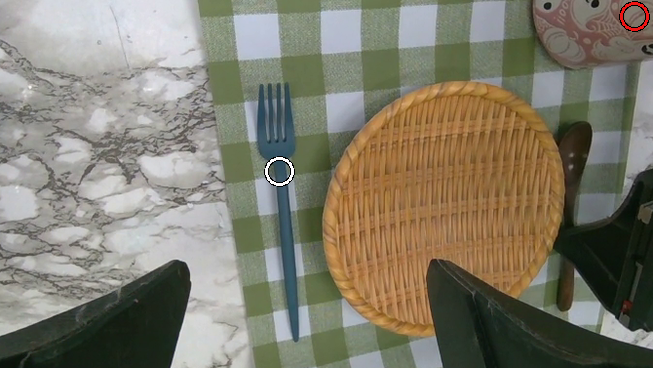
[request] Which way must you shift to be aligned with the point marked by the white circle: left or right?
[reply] left
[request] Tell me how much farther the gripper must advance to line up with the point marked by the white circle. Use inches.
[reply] 4.4 in
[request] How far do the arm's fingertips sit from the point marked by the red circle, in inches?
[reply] 8.3 in
